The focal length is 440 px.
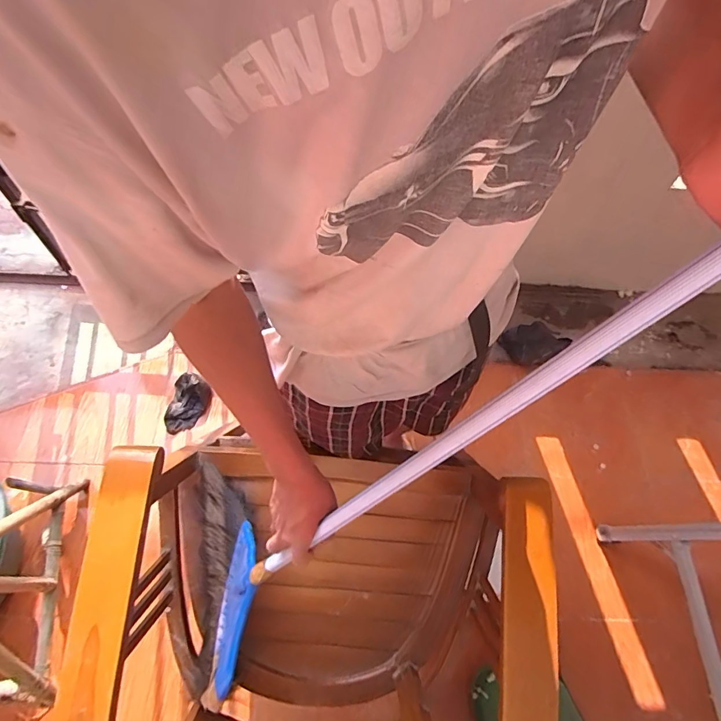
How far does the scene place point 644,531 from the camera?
1229 millimetres

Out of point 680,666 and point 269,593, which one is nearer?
point 269,593

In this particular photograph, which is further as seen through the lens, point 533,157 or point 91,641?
point 91,641

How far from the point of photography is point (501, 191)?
0.32 meters

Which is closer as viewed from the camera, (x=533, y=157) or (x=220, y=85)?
(x=220, y=85)

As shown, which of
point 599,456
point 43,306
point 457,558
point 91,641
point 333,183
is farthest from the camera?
point 43,306

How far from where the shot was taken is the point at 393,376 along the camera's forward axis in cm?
52.4

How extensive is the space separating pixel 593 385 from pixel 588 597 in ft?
2.50

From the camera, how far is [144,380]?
1.55 meters

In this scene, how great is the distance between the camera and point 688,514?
1.41m

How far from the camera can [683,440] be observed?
1555 millimetres

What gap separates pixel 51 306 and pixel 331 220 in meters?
1.93

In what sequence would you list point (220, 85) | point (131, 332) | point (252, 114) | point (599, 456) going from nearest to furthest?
1. point (220, 85)
2. point (252, 114)
3. point (131, 332)
4. point (599, 456)

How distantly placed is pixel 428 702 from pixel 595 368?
1.39 metres

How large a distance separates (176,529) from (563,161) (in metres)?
0.76

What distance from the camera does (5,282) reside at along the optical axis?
1832 mm

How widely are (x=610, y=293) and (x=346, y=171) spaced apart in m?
1.87

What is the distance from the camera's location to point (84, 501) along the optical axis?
1376 mm

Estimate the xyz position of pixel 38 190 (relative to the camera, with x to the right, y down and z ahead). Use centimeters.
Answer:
(-15.9, -8.4, 21.7)

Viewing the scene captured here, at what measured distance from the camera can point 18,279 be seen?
1.85 metres

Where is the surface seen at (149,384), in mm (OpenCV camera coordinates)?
(-744, 85, 1548)

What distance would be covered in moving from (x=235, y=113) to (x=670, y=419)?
1.94 m

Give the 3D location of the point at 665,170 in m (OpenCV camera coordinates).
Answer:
(1.124, -0.699, 1.623)
